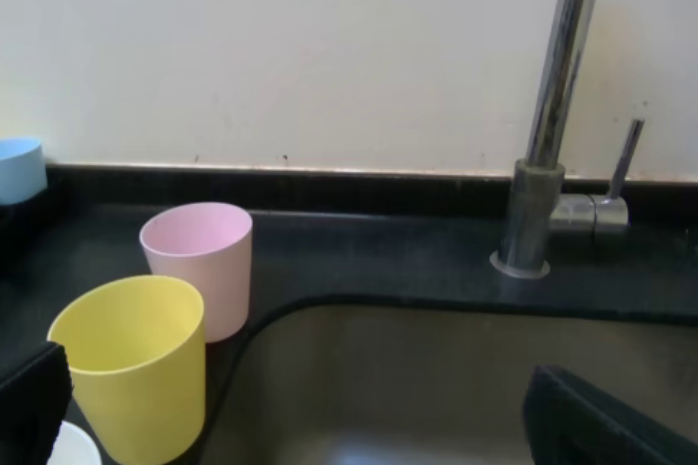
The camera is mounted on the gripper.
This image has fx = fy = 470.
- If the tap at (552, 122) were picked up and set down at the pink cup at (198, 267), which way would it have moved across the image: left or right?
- Left.
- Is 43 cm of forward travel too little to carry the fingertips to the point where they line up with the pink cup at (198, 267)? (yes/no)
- No.
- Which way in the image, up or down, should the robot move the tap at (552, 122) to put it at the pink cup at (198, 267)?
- Down.
